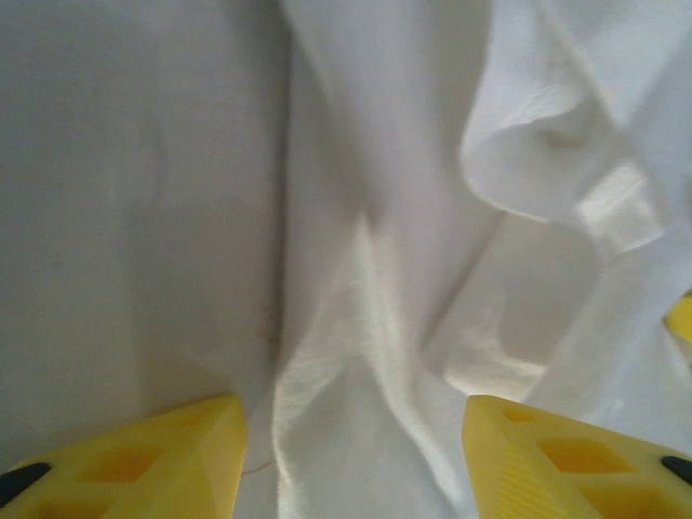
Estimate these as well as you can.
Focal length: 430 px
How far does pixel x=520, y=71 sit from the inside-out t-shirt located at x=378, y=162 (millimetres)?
32 mm
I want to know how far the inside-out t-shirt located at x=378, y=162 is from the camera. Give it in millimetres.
87 mm
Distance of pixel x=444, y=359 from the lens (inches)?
4.7 in
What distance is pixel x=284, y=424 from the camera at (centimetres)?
9.7 cm
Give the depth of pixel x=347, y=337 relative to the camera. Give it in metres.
0.099 m
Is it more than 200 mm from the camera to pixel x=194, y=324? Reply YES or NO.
NO
